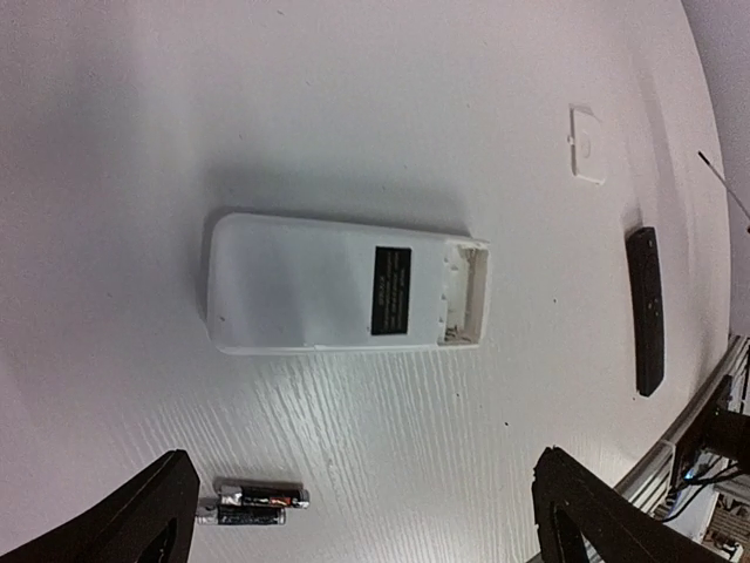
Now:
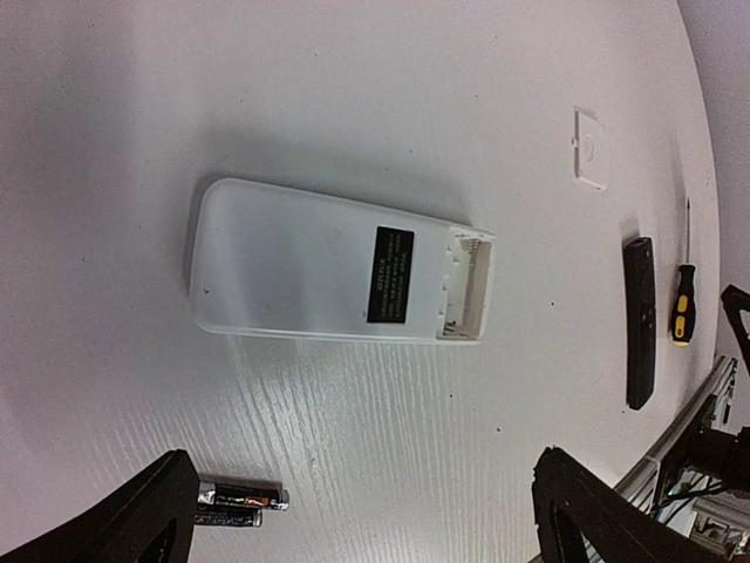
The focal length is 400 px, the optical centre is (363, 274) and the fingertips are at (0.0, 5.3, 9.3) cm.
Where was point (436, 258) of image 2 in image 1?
[434, 270]
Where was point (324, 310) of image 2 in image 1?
[330, 327]
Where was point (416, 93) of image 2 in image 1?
[409, 109]
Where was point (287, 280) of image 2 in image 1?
[294, 303]
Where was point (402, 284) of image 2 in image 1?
[402, 298]
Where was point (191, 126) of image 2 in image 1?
[196, 165]
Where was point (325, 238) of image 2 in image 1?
[327, 262]
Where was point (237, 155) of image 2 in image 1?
[241, 189]
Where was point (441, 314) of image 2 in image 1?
[441, 322]
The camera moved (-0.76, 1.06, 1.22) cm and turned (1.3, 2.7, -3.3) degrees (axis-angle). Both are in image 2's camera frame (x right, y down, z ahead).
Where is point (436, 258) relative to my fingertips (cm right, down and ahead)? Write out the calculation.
In image 1: (434, 270)
Lens distortion: small
With the camera's turn undone = (434, 270) rotated by (-1.3, -2.7, 3.3) degrees = (415, 283)
Shift in y = 283 - 258 = 25 px
Pixels from centre = 283 - 274 = 9 px
Depth = (focal length * move down - pixels from centre * move ahead) / shift = (400 * 1.06 - 9 * 1.22) / 25 = (424 - 10.98) / 25 = 413.02 / 25 = 16.5 cm
Right of the camera = (x - centre x) * depth / focal length = (436 - 363) * 16.5 / 400 = 3.0 cm
Down from the camera = (y - centre y) * depth / focal length = (258 - 274) * 16.5 / 400 = -0.7 cm
From the fingertips = (right, down, depth) - fingertips = (3.0, -0.7, 16.5) - (0.0, 5.3, 9.3) = (3.0, -6.0, 7.2) cm
Would the fingertips close on that exact spot? no
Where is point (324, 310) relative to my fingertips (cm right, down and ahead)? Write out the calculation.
In image 1: (330, 327)
Lens distortion: small
With the camera's turn undone = (330, 327) rotated by (-1.3, -2.7, 3.3) degrees = (308, 334)
Shift in y = 334 - 310 = 24 px
Pixels from centre = 334 - 274 = 60 px
Depth = (focal length * move down - pixels from centre * move ahead) / shift = (400 * 1.06 - 60 * 1.22) / 24 = (424 - 73.2) / 24 = 350.8 / 24 = 14.6 cm
Right of the camera = (x - centre x) * depth / focal length = (324 - 363) * 14.6 / 400 = -1.4 cm
Down from the camera = (y - centre y) * depth / focal length = (310 - 274) * 14.6 / 400 = 1.3 cm
From the fingertips = (right, down, depth) - fingertips = (-1.4, 1.3, 14.6) - (0.0, 5.3, 9.3) = (-1.4, -4.0, 5.3) cm
Would the fingertips close on that exact spot? no
